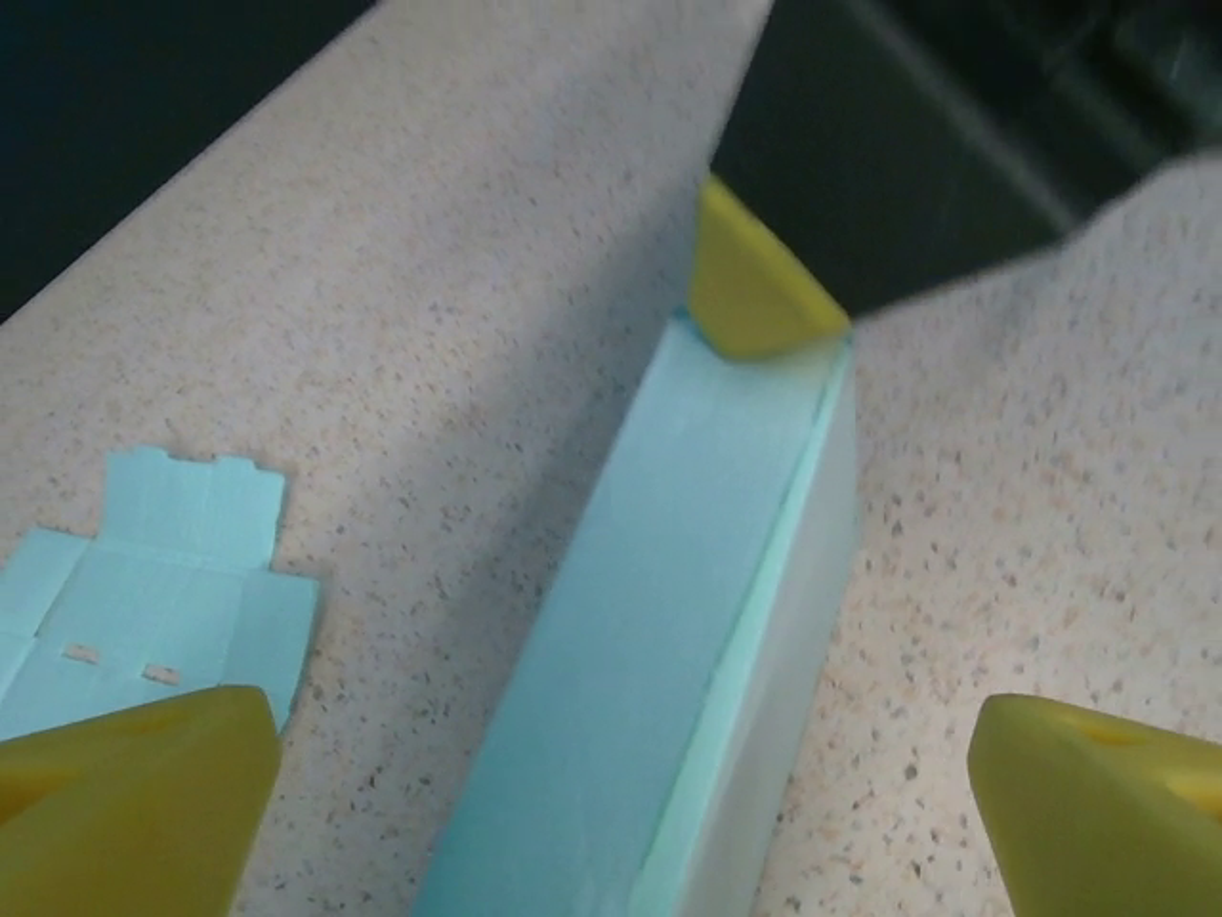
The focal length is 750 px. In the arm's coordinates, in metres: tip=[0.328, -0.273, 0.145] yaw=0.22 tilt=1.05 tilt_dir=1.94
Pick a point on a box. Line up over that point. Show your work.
Box: pixel (669, 631)
Spot straight below the gripper: (666, 767)
Gap right in the image ≈ 0.002 m
Gap up in the image ≈ 0.022 m
Image right, in the arm's axes = (cos(yaw), sin(yaw)) = (cos(0.22), sin(0.22)) = (0.976, 0.218)
Image up, in the arm's axes = (-sin(yaw), cos(yaw)) = (-0.218, 0.976)
Move = gap right × image right + gap up × image up = 0.002 × (0.976, 0.218) + 0.022 × (-0.218, 0.976) = (-0.003, 0.022) m
New position = tip + move = (0.328, -0.273) + (-0.003, 0.022) = (0.325, -0.251) m
Distance to move = √((-0.003)² + 0.022²) = 0.022 m
Already lined up (within 0.02 m)? 0.022 ≥ 0.02, so no
